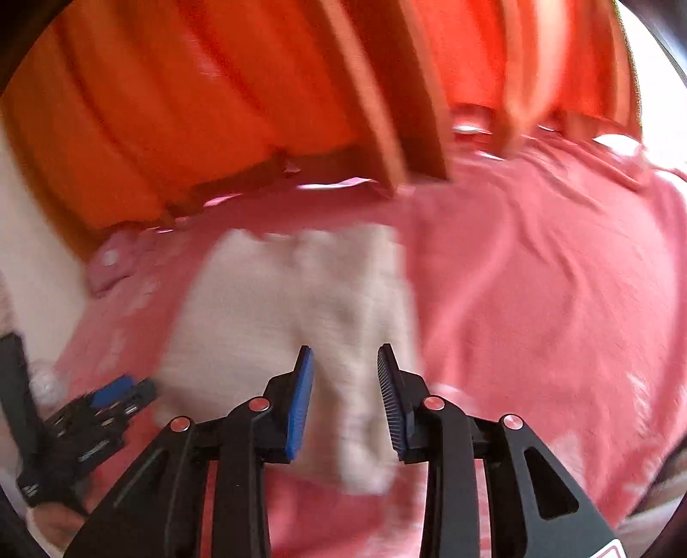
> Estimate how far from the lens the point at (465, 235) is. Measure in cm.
About 30.8 centimetres
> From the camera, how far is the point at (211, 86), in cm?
About 32.7 centimetres
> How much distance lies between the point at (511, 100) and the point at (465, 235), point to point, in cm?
About 29.3 centimetres
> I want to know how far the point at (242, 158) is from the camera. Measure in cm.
About 48.0 centimetres
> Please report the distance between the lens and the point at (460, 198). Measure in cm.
About 35.8 centimetres
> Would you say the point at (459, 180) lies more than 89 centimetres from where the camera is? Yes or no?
No
